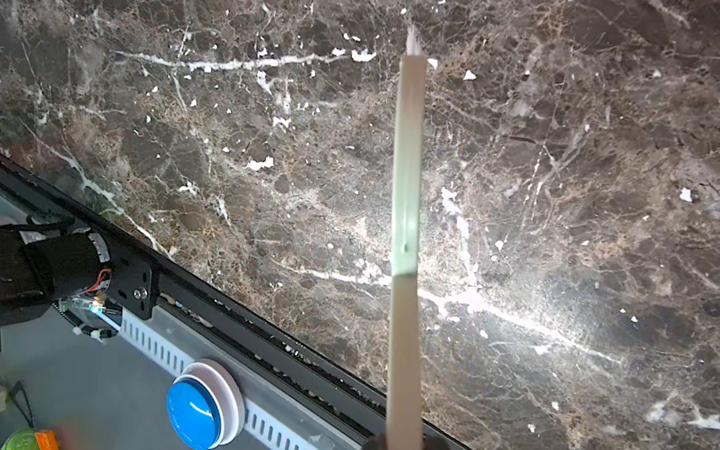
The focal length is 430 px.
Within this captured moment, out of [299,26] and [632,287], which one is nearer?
[632,287]

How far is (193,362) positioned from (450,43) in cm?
39.9

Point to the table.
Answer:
[656,150]

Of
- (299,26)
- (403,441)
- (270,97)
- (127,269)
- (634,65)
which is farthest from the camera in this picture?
(127,269)

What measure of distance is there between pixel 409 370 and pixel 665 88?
0.232 meters

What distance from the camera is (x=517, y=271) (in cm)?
29.7

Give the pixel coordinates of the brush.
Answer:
(405, 216)

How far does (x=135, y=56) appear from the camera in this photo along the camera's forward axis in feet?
1.504

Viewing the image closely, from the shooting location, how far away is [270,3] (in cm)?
36.2

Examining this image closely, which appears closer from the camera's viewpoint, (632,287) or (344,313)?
(632,287)

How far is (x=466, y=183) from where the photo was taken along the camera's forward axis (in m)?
0.305

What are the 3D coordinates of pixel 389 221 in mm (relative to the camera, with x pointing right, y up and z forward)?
(25, 2, 343)

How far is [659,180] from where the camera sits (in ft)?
0.794

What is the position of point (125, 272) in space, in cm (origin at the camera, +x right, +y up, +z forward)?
(-26.4, -5.1, 52.5)

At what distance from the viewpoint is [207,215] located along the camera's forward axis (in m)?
0.449

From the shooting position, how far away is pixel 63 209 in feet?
1.870

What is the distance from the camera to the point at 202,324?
1.608 feet

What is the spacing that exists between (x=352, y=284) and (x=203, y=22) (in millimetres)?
259

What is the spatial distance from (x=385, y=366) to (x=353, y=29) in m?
0.257
